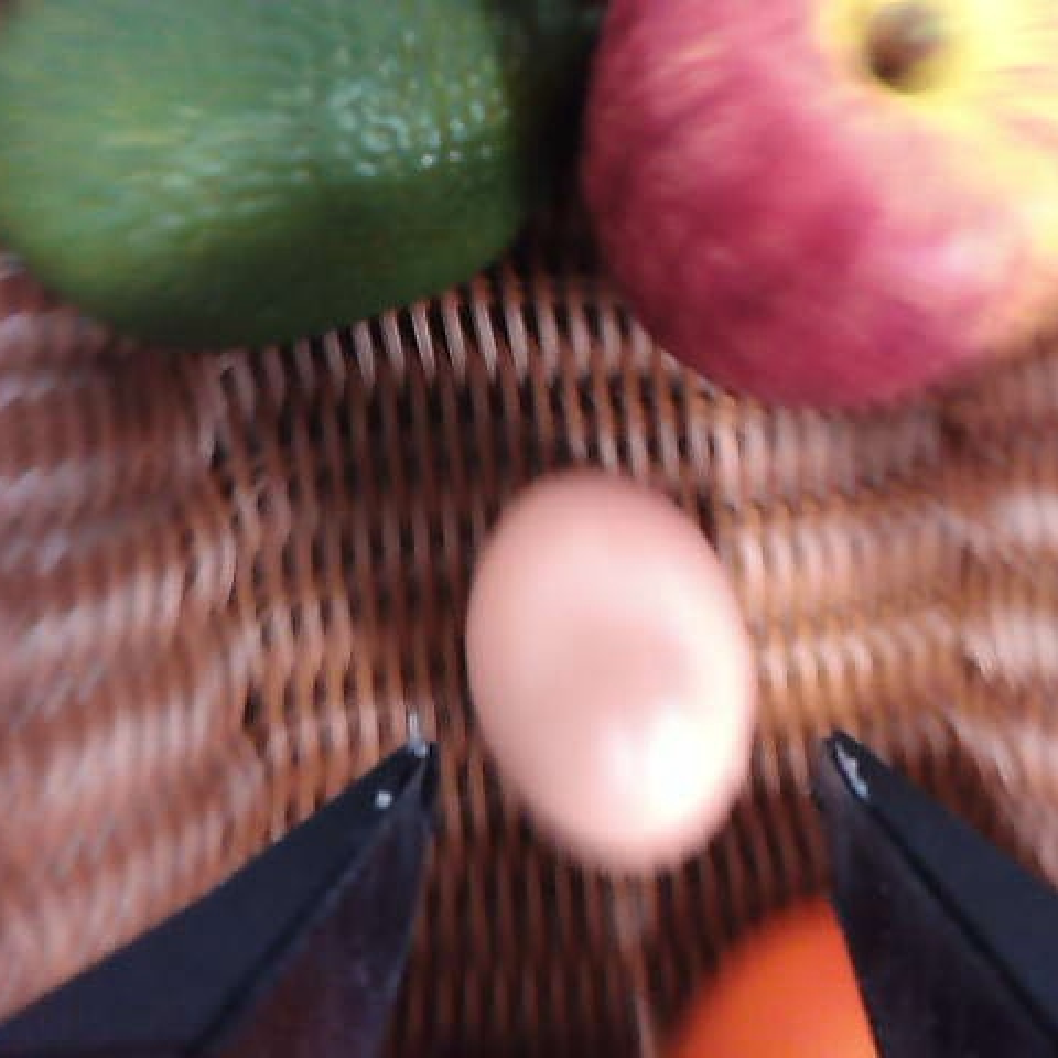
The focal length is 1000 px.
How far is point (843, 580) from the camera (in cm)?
18.3
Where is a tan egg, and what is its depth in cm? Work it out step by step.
Pixel: (611, 666)
Endpoints: (586, 473), (636, 871)
Size in the image = √((636 - 586)² + (871 - 473)²) = 401 px
Actual size ≈ 6.1 cm
Depth = focal length × actual size / size in the image = 1000 × 6.1 / 401 = 15.2 cm
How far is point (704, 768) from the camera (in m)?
0.15
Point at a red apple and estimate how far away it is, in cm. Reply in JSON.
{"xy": [851, 197], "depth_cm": 10.6}
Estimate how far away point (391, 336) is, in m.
0.17
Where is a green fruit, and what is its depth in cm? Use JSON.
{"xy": [219, 170], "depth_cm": 11.8}
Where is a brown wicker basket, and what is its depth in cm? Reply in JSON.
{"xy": [190, 567], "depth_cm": 16.8}
